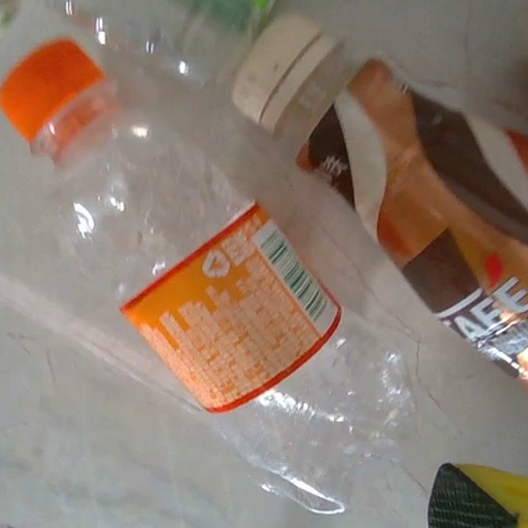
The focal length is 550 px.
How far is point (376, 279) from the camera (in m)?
0.194
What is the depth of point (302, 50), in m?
0.151
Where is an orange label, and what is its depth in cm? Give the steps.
Position in the image: (240, 315)
Edge pixels: (171, 368), (302, 265)
Apparent size = √((302 - 171)² + (368 - 265)²) = 167 px
Actual size ≈ 4.7 cm
Distance = focal length · actual size / apparent size = 550 · 4.7 / 167 = 15.5 cm
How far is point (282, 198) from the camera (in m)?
0.190
